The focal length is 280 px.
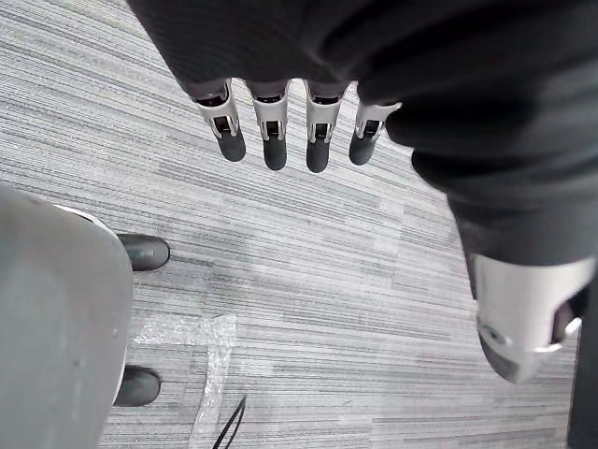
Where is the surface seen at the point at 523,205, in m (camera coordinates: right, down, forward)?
(0.049, -0.006, 0.066)

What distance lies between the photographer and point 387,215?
79.1 centimetres

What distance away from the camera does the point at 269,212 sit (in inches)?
25.75

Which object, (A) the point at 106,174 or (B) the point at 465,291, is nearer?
(A) the point at 106,174

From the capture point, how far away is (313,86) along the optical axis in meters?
0.10

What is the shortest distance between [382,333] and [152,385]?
1.766 feet

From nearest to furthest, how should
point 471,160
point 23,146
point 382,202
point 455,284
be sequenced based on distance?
point 471,160, point 23,146, point 382,202, point 455,284

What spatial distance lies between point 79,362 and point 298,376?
1.933 feet

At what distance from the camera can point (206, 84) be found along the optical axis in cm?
9.3

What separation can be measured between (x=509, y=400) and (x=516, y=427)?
0.333 feet

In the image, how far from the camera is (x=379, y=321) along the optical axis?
75.8cm

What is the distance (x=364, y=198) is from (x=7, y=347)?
72.0 centimetres

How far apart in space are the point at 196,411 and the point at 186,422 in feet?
0.09

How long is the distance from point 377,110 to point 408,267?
75.4 cm

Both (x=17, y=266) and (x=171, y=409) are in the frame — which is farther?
(x=171, y=409)

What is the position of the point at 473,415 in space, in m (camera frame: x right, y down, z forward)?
(0.506, 0.561, 0.875)

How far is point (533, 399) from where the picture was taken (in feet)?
3.25

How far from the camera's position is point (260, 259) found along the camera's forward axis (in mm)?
642

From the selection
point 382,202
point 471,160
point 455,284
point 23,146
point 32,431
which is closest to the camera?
point 471,160

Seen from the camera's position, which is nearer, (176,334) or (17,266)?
(17,266)

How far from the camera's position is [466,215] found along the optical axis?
3.09 inches

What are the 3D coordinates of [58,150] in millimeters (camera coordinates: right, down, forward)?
(-446, -147, 509)

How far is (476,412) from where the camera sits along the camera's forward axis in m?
0.88
